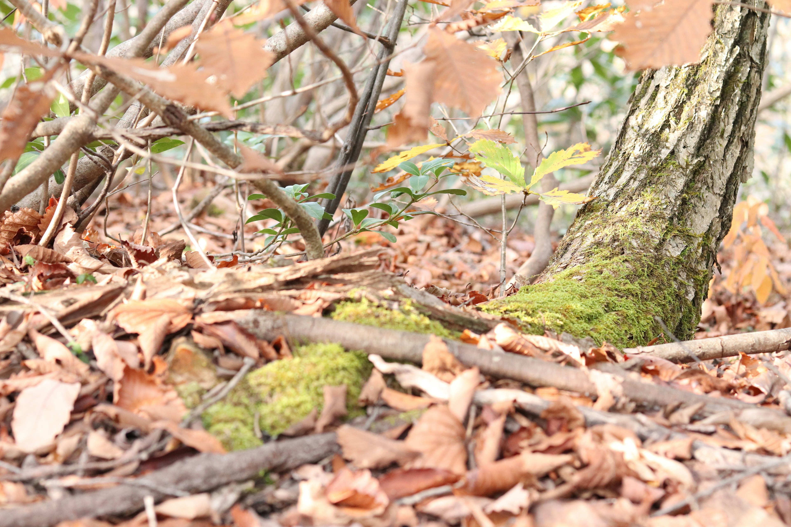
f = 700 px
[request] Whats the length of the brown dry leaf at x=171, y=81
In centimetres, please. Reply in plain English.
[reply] Based on the photo, the length of the brown dry leaf at x=171, y=81 is estimated at 13.5 cm.
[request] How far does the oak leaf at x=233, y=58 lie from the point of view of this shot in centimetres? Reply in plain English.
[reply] The estimated depth of the oak leaf at x=233, y=58 from the camera is 58.3 cm.
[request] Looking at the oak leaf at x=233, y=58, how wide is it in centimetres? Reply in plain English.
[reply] The estimated width of the oak leaf at x=233, y=58 is 6.2 cm.
